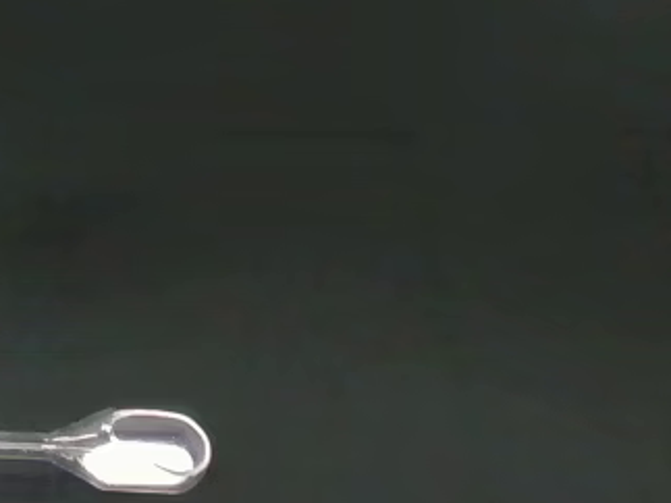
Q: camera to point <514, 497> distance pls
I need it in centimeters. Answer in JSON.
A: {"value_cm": 57.4}
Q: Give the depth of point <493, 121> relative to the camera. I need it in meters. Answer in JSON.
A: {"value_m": 0.767}
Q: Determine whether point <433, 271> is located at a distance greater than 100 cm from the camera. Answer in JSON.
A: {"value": false}
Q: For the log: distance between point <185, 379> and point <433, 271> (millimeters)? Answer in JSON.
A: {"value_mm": 150}
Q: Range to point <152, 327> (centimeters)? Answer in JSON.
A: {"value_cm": 61.9}
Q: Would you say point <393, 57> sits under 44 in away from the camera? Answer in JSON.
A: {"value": true}
